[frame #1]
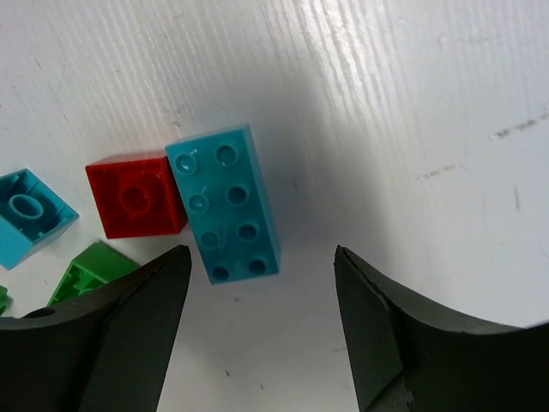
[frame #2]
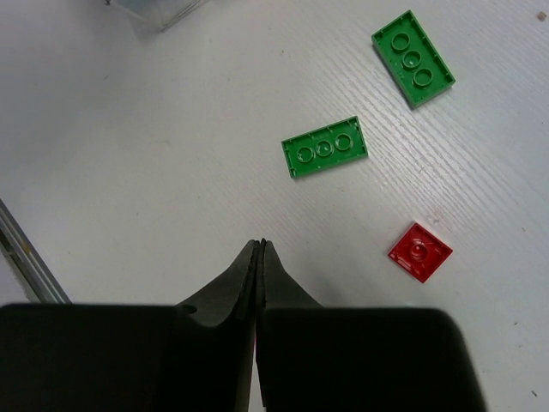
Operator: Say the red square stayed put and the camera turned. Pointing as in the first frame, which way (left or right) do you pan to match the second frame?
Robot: left
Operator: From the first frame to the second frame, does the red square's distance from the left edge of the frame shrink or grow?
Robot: grow
